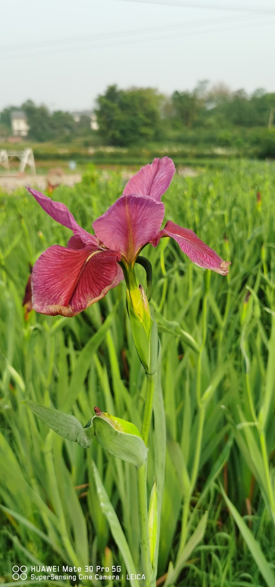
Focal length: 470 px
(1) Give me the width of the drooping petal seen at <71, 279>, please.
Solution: It measures about 3.8 cm.
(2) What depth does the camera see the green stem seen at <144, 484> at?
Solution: That's 27.8 cm.
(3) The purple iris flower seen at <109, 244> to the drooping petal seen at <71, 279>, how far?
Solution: Around 2.9 cm.
